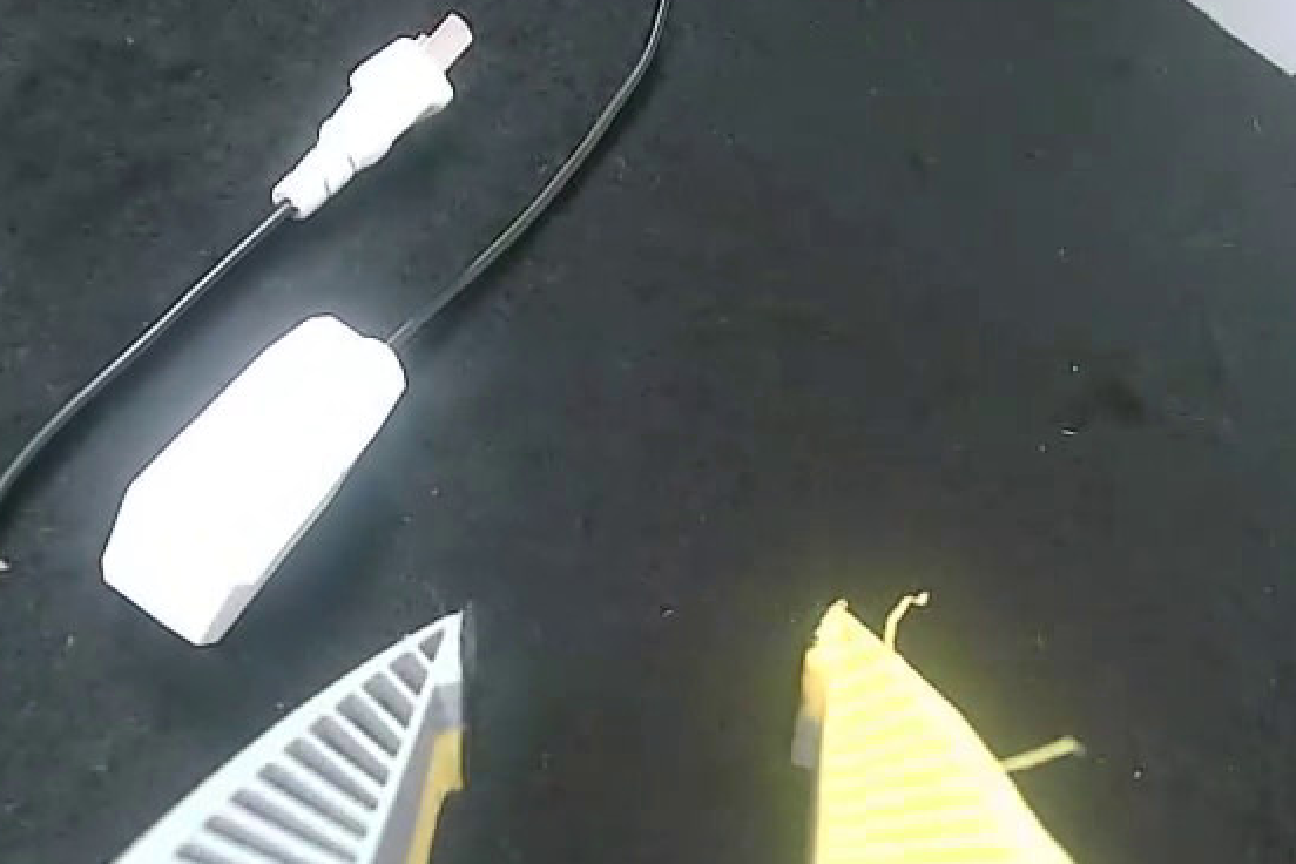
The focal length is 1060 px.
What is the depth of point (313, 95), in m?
0.220
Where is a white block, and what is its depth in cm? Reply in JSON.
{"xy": [250, 482], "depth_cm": 15.2}
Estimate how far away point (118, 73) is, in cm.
20.7
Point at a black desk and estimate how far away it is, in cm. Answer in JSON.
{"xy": [907, 299], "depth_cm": 26.5}
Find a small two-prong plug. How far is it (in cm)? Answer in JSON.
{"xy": [369, 116], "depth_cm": 20.3}
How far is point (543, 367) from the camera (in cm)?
21.5
